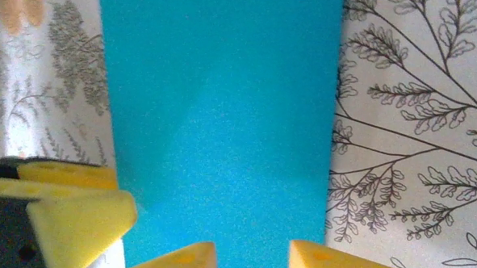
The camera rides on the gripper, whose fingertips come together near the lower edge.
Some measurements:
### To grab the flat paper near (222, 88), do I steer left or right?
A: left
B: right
A

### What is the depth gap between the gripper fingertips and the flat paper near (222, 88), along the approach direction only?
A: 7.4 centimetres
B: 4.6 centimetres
B

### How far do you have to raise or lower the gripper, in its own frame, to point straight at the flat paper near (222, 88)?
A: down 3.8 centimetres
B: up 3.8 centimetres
B

